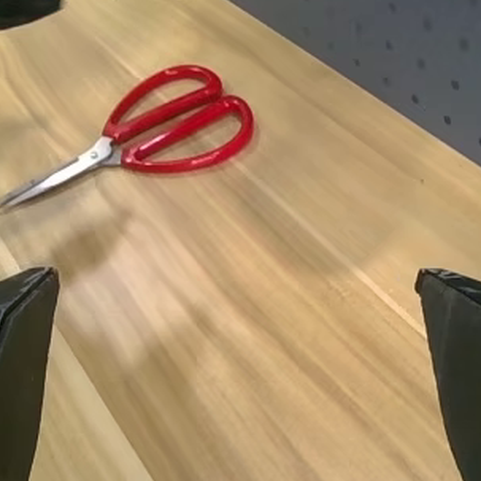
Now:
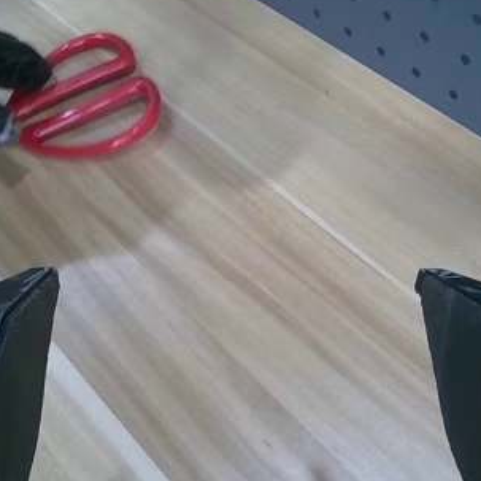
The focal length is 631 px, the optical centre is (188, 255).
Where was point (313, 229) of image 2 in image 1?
[400, 326]
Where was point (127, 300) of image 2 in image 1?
[194, 384]
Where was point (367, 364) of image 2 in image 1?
out of view
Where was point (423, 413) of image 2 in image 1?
out of view
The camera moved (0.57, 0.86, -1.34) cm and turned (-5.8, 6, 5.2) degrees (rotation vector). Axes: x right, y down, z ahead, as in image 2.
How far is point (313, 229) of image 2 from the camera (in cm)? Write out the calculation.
Match in image 1: (400, 326)
Lens distortion: small
Corrected for the turn = (400, 326) rotated by (5.8, -6, -5.2) degrees = (330, 245)
Shift in x = 330 - 313 = 17 px
Pixels from centre = 330 - 188 = 142 px
Depth = (focal length * move right - pixels from centre * move ahead) / shift = (631 * 0.57 - 142 * (-1.34)) / 17 = (359.67 - (-190.28)) / 17 = 549.95 / 17 = 32.4 cm
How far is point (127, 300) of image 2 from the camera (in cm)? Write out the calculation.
Match in image 1: (194, 384)
Lens distortion: small
Corrected for the turn = (194, 384) rotated by (5.8, -6, -5.2) degrees = (137, 321)
Shift in y = 321 - 300 = 21 px
Pixels from centre = 321 - 255 = 66 px
Depth = (focal length * move down - pixels from centre * move ahead) / shift = (631 * 0.86 - 66 * (-1.34)) / 21 = (542.66 - (-88.44)) / 21 = 631.1 / 21 = 30.1 cm
